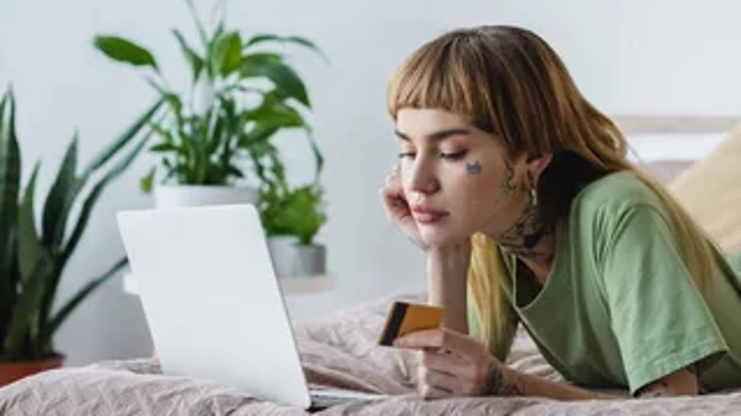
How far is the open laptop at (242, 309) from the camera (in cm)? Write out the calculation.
Opposite edges: (118, 213), (386, 397)
Real size ≈ 29.5 cm
Apparent size = √((386 - 118)² + (397 - 213)²) = 325 px
Focal length ≈ 1740 px
Depth = focal length · real size / apparent size = 1740 · 29.5 / 325 = 157.9 cm
